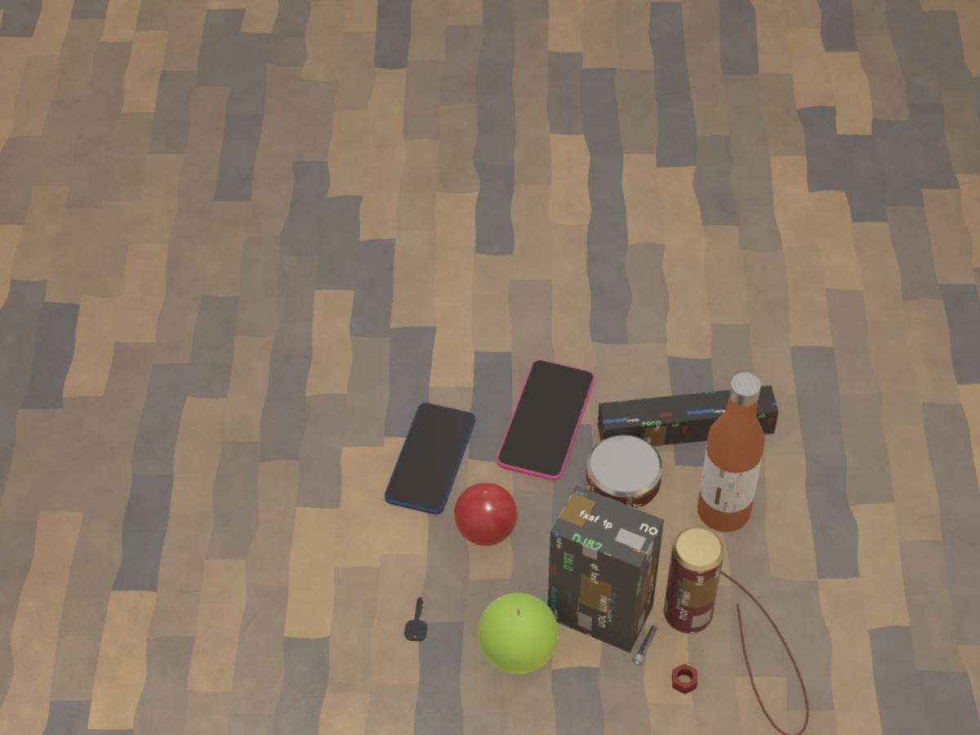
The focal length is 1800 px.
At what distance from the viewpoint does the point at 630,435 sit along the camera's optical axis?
6.701ft

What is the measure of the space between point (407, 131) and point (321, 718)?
2.836 feet

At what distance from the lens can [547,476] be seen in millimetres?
2039

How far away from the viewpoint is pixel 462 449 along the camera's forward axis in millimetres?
2061

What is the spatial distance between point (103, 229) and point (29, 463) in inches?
14.34

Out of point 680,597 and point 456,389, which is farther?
point 456,389

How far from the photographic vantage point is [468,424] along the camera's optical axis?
208.3cm

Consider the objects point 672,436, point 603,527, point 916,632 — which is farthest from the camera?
point 672,436

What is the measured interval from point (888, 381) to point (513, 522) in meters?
0.501

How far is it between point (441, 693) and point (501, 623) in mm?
105

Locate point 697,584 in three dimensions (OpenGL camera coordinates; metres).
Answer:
(0.212, -0.222, -1.837)

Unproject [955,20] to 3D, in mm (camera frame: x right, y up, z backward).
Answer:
(653, 487, -2523)

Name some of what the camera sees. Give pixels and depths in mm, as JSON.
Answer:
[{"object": "key", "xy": [416, 625], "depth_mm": 1924}, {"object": "bolt", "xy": [644, 646], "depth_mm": 1900}]

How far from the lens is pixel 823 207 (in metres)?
2.303

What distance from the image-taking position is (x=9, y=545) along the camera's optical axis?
1.993 metres

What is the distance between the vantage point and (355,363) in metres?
2.151

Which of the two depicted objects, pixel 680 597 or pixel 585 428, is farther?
pixel 585 428

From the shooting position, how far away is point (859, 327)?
7.152ft
